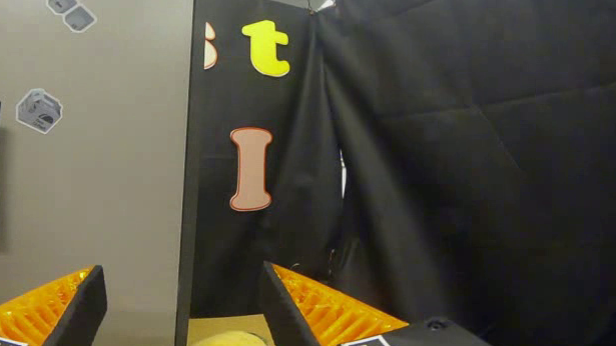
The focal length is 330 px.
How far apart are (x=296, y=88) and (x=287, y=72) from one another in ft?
0.242

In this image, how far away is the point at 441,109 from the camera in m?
0.796

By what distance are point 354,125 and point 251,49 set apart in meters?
0.464

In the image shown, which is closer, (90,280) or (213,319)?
(90,280)

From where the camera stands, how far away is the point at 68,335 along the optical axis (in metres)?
0.074

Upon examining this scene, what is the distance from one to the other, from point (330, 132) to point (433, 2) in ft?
2.019

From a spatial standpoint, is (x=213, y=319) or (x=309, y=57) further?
(x=309, y=57)

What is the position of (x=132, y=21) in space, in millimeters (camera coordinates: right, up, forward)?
(-172, 182, 261)

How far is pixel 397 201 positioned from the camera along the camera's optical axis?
0.933m

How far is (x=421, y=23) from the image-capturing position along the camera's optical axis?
32.15 inches

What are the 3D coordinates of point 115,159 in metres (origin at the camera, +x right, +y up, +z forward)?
(-0.178, 0.012, 0.260)

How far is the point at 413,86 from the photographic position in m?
0.865

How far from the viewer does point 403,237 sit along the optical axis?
0.899 metres

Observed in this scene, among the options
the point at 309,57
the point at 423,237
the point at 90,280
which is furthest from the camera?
the point at 309,57

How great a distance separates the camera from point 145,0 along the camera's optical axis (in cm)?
26.8

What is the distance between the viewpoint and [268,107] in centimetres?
105.7

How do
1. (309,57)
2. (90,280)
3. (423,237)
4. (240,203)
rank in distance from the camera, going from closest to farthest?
(90,280)
(423,237)
(240,203)
(309,57)

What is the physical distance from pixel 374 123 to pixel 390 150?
0.372 feet

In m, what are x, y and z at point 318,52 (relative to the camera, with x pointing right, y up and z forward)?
(0.066, 0.522, 1.182)

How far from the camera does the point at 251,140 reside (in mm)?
1012

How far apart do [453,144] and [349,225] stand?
1.604 feet

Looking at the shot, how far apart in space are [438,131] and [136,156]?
2.460 feet
